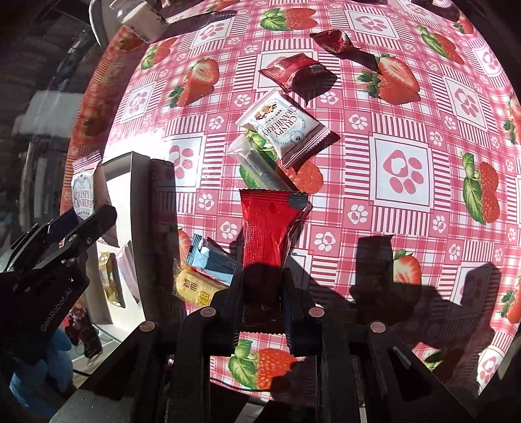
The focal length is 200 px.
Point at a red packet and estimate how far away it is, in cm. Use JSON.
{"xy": [270, 213], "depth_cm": 10.1}
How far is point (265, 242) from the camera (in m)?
0.101
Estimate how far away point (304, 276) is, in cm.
19.4
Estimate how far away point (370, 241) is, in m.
0.170
